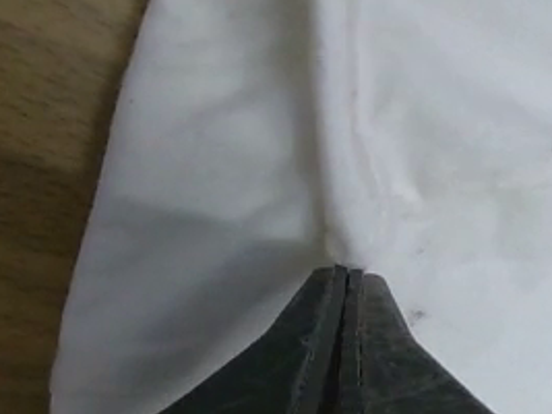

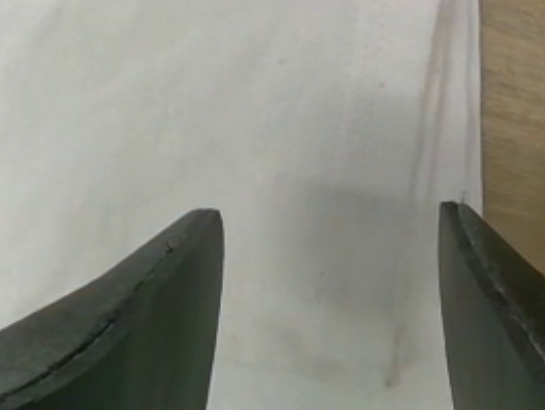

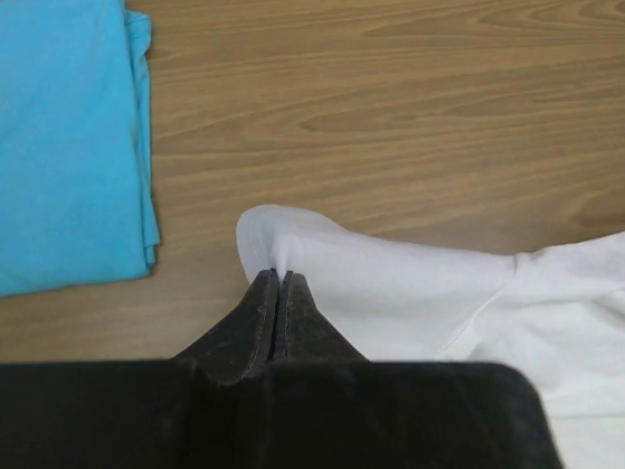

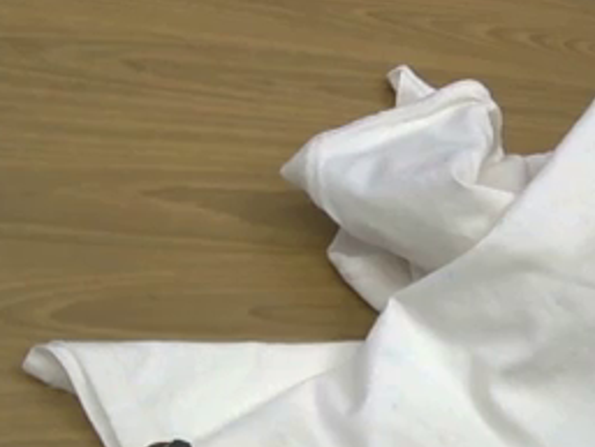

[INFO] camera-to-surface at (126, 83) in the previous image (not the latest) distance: 0.290 m
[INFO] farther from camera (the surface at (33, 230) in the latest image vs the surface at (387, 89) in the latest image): the surface at (387, 89) in the latest image
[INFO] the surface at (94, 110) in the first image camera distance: 0.133 m
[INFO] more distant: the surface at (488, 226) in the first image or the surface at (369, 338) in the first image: the surface at (488, 226) in the first image
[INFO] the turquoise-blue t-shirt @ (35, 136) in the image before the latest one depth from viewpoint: 0.280 m
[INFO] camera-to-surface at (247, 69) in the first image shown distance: 0.137 m
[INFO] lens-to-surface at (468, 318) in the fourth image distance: 0.434 m
